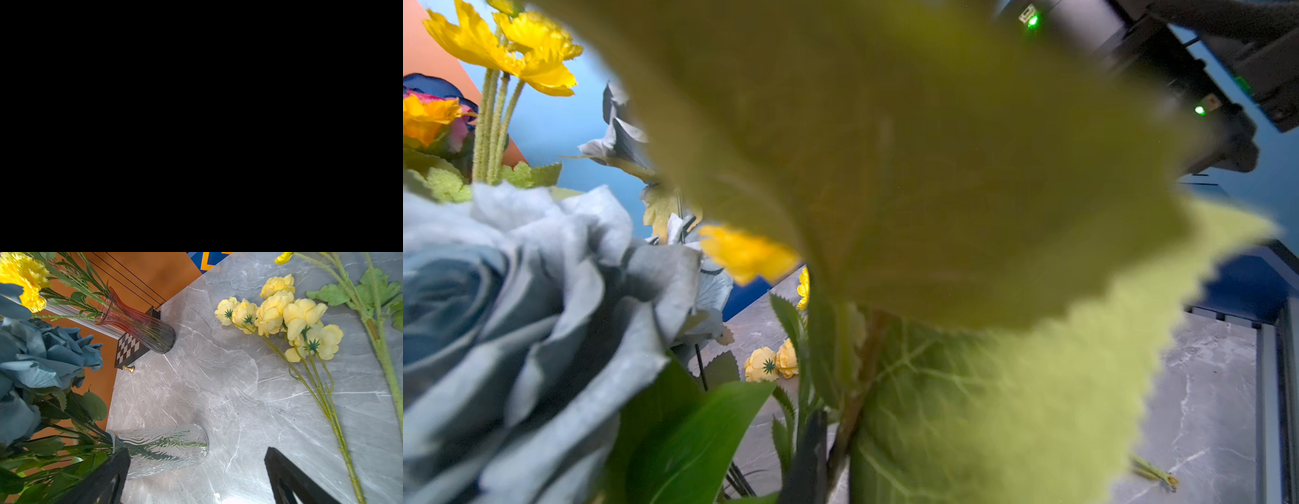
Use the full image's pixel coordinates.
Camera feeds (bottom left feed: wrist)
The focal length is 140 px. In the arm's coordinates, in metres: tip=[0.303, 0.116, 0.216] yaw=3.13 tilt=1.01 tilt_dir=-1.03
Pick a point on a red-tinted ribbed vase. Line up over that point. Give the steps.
Red-tinted ribbed vase: at (139, 324)
Where the gripper would land: (273, 440)
Gap right in the picture ≈ -0.286 m
Gap up in the picture ≈ 0.285 m
Picture right, in the arm's axes = (cos(yaw), sin(yaw)) = (cos(3.13), sin(3.13)) = (-1.000, 0.012)
Picture up, in the arm's axes = (-sin(yaw), cos(yaw)) = (-0.012, -1.000)
Move = gap right * picture right + gap up * picture up = -0.286 * (-1.000, 0.012) + 0.285 * (-0.012, -1.000) = (0.283, -0.288) m
Target = tip + move = (0.303, 0.116) + (0.283, -0.288) = (0.586, -0.172) m
Distance to move = sqrt(0.283^2 + (-0.288)^2) = 0.404 m
Lined up before the move (within 0.02 m)? 0.404 >= 0.02, so no
